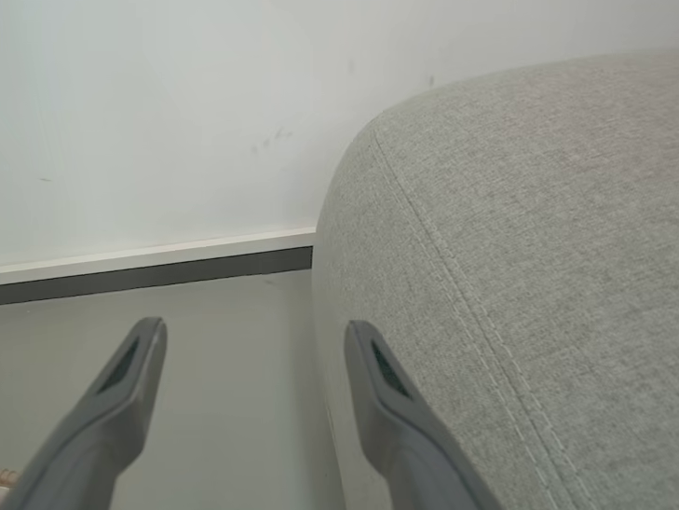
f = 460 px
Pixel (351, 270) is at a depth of 259 mm.
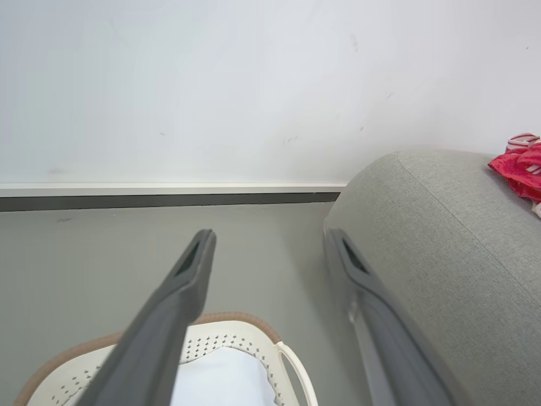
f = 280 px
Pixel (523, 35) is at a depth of 683 mm.
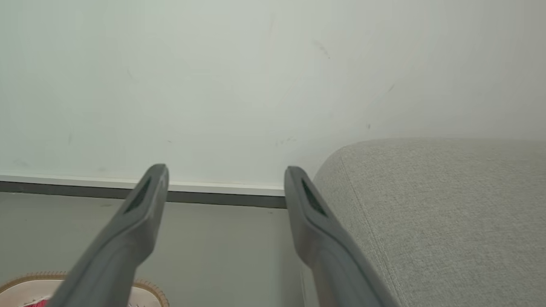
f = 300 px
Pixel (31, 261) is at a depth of 600 mm.
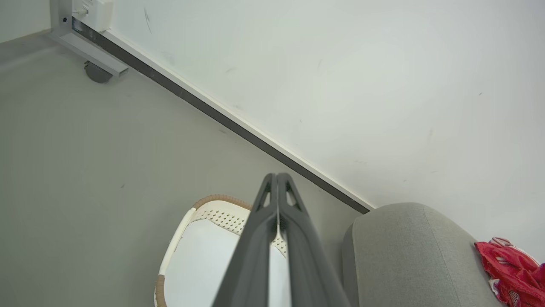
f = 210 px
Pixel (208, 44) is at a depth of 597 mm.
